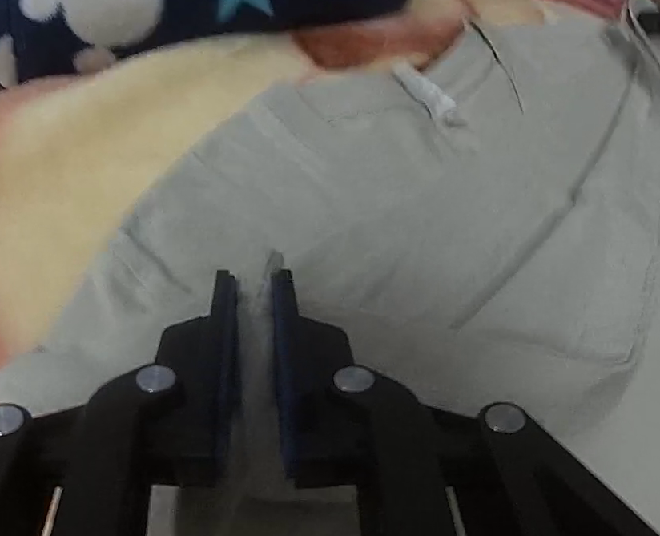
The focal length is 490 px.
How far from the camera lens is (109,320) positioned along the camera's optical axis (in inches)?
6.18

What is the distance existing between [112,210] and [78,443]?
0.479 ft

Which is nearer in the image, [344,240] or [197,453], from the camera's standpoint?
[197,453]

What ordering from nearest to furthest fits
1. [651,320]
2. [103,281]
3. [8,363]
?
[8,363]
[103,281]
[651,320]

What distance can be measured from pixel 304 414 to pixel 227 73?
0.215 m

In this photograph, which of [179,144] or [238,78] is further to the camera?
[238,78]

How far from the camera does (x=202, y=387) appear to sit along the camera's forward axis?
0.084 meters

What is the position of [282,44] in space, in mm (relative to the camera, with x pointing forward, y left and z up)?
(276, 27, 135)

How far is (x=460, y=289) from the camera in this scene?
18.9 centimetres

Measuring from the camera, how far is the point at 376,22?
312mm

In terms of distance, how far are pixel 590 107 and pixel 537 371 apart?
19.5cm

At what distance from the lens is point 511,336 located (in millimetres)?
180

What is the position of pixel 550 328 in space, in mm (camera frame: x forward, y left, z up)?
(185, -89, -28)

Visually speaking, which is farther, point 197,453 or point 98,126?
point 98,126

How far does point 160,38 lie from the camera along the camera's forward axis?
255mm

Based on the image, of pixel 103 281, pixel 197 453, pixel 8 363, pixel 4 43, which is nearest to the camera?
pixel 197 453

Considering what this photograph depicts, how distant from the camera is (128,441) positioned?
2.61 inches

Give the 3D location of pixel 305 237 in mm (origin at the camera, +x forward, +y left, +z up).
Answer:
(194, 10, 12)

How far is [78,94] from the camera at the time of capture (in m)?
0.215

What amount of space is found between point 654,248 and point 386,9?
231mm

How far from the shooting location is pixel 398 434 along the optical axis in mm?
73

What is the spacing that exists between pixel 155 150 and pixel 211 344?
14.5 cm

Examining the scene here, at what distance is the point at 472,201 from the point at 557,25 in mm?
232
